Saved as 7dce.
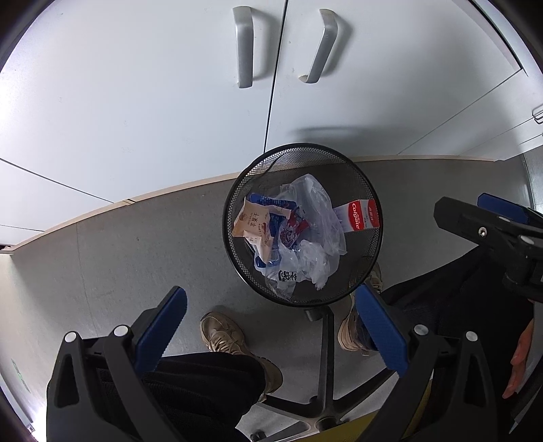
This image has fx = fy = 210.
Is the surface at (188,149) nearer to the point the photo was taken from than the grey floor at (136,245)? Yes.
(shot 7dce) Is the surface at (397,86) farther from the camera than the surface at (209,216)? No.
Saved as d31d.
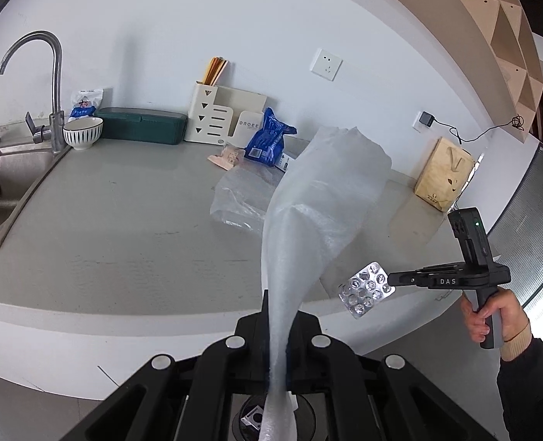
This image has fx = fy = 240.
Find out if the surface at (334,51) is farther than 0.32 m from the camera Yes.
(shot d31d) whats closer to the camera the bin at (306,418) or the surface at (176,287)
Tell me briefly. the surface at (176,287)
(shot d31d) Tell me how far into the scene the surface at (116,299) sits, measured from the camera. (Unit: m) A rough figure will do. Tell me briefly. It's roughly 0.21 m from the lens.
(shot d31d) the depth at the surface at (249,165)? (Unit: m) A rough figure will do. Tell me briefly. The depth is 0.58 m.
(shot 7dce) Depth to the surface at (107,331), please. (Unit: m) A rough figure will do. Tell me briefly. Approximately 0.46 m.
